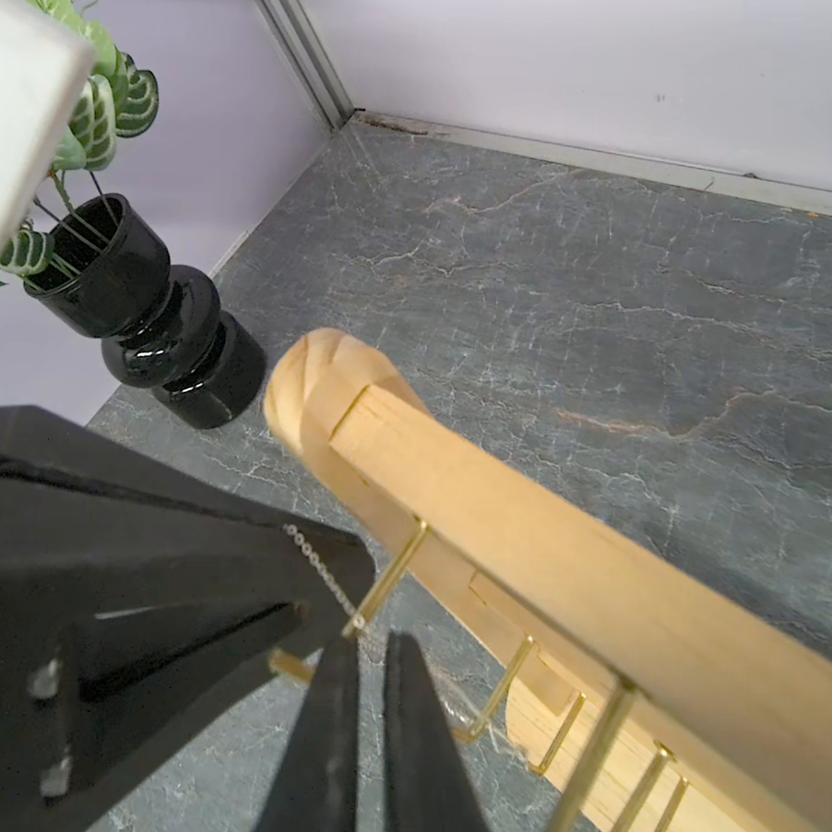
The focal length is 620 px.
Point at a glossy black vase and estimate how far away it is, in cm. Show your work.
Location: (176, 349)
Edge pixels: (58, 226), (245, 409)
Span in pixels = √((245 − 58)² + (409 − 226)²) = 262 px
True span ≈ 19.6 cm
Distance from the camera = focal length × true span / span in pixels = 620 × 19.6 / 262 = 46.4 cm
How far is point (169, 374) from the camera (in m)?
0.478
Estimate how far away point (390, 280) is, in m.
0.542
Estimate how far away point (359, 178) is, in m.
0.647
